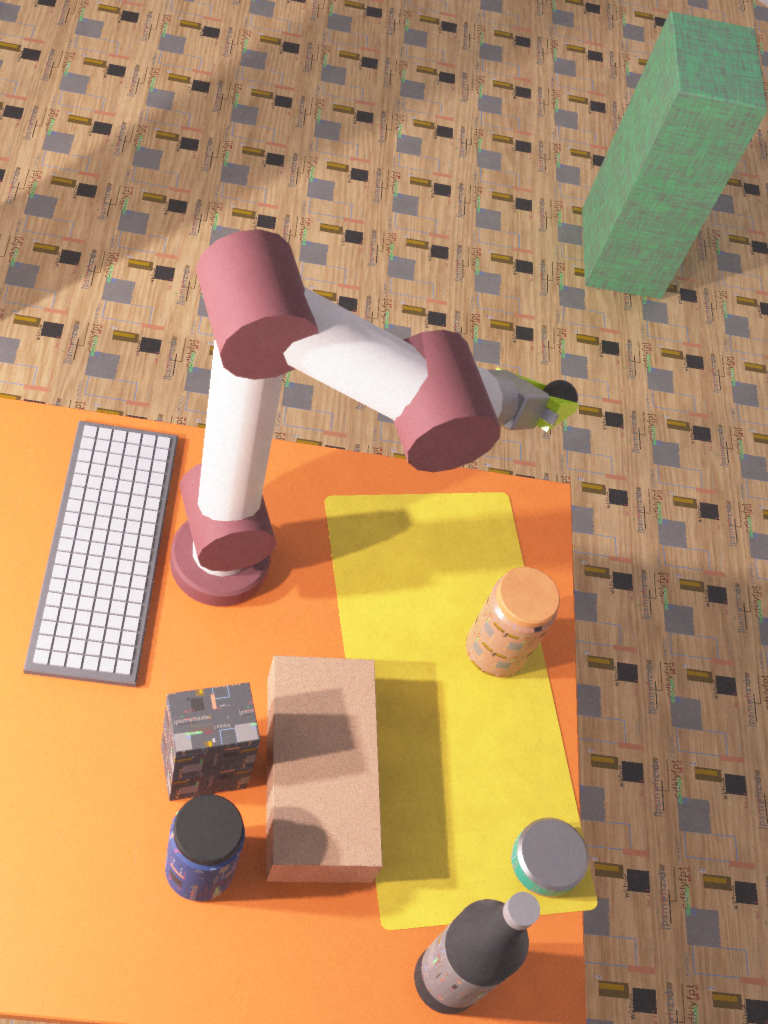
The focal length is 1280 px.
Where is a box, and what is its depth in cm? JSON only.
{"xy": [209, 740], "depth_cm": 132.7}
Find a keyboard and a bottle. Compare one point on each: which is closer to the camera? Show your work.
Keyboard: at (103, 556), depth ~ 157.3 cm
Bottle: at (475, 953), depth ~ 121.6 cm
Depths: 121.6 < 157.3
Closer to the camera: bottle
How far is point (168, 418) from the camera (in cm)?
253.3
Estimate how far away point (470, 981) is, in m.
1.251
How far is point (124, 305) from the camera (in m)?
2.657
